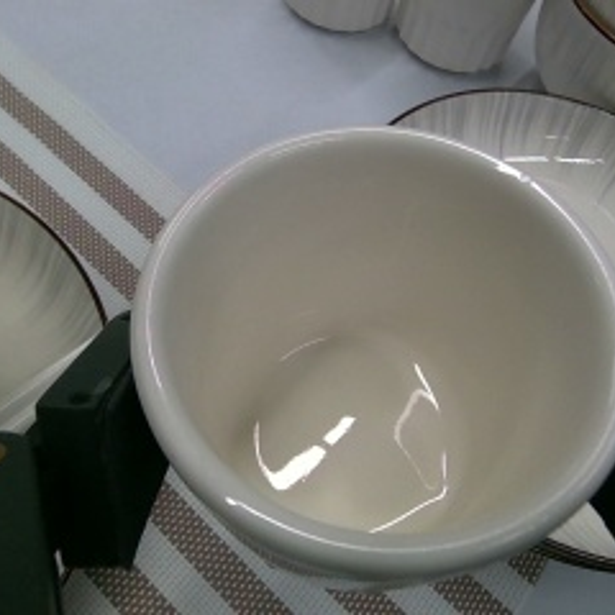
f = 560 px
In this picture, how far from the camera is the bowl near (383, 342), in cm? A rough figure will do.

12 cm

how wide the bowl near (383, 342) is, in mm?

63 mm

